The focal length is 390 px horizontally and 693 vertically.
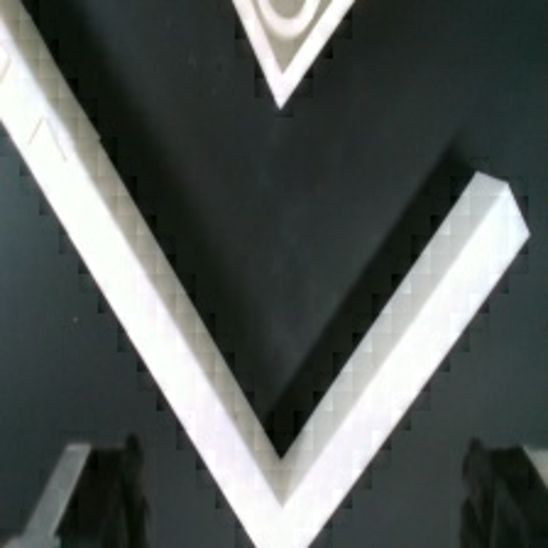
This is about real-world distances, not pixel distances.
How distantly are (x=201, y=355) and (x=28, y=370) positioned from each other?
0.11 m

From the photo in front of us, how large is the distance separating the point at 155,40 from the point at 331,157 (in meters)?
0.10

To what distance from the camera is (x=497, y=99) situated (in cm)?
21.7

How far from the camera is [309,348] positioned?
0.23 meters

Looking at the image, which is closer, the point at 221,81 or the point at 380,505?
the point at 221,81

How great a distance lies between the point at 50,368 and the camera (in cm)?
23.1

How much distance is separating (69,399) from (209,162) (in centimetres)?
11.8

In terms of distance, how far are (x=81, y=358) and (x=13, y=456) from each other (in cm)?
5.9

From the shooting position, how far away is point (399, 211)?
22.4cm

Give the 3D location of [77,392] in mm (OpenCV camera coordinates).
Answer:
(-121, 42, 234)

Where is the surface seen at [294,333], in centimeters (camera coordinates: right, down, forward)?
(1.0, 2.2, 23.2)

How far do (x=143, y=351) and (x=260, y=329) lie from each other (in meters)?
0.07

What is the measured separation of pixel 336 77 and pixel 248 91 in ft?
0.16

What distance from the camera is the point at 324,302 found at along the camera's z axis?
230 millimetres

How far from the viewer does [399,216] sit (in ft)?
0.73

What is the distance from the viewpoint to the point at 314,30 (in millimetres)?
181

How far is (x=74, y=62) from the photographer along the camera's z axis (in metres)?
0.21

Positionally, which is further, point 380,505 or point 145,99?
point 380,505

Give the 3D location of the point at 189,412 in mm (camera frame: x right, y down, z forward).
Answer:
(-47, 42, 205)

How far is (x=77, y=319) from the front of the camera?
228 mm
